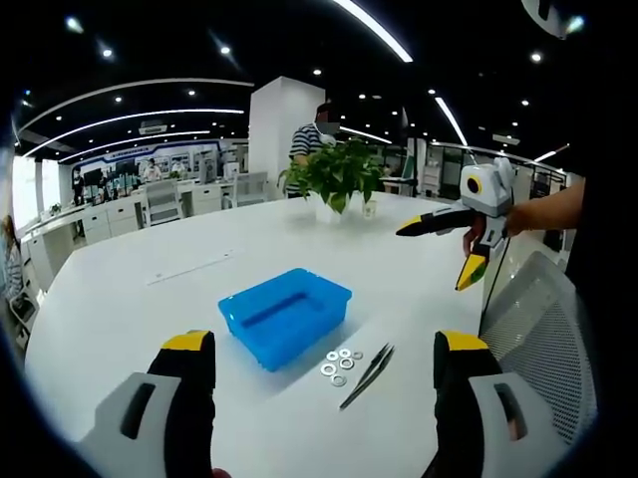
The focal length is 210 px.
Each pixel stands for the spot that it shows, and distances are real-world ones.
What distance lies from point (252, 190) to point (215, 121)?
153.52 inches

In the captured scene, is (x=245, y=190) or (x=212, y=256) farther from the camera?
(x=245, y=190)

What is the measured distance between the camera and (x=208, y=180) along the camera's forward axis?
9.535 feet

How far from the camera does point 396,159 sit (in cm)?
524.5

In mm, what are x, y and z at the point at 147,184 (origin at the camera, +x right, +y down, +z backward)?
(-2019, -629, -1719)

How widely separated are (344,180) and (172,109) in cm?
502.2

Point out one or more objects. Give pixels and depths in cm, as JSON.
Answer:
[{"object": "washers", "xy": [344, 364], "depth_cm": 23.8}]

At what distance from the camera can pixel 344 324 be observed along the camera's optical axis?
12.39 inches

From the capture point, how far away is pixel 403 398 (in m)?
0.180

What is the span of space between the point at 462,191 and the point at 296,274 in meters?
0.313

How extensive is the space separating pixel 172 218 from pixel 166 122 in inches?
169.62

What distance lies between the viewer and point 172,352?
69 mm

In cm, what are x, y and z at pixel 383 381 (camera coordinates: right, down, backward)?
(7.4, 17.5, -20.8)

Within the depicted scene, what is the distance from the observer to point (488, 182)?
20.6cm

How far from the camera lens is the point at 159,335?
0.775ft

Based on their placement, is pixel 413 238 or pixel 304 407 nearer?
pixel 304 407

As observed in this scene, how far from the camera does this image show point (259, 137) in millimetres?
3257

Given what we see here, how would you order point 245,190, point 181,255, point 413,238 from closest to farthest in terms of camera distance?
point 181,255, point 413,238, point 245,190
